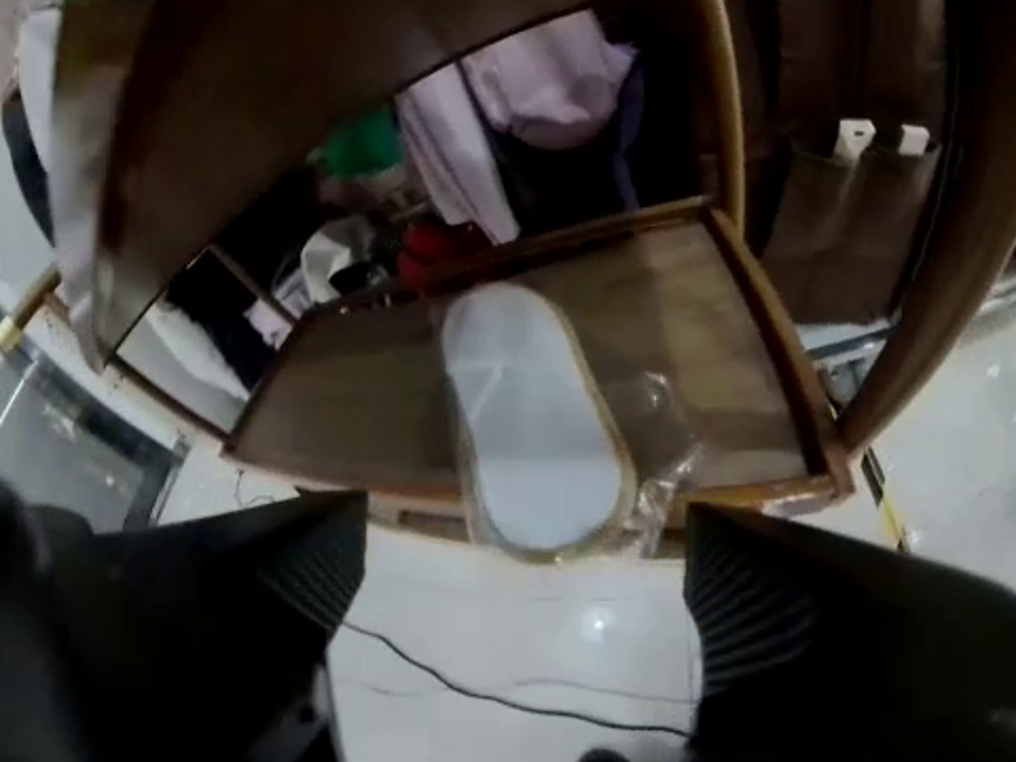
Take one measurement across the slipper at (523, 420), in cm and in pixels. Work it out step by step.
Physical span ≈ 9.7 cm
Opposite edges: (455, 432), (608, 406)
Span in the image = √((608 - 455)² + (432 - 406)²) = 155 px
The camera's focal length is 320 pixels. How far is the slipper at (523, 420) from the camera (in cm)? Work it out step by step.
Distance from the camera = focal length · physical span / span in the image = 320 · 9.7 / 155 = 20.0 cm
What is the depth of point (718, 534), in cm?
6.1
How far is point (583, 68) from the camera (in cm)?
28.6
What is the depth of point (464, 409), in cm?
20.9
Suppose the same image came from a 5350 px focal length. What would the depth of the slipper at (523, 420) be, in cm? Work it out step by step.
Distance from the camera = focal length · physical span / span in the image = 5350 · 9.7 / 155 = 334.8 cm
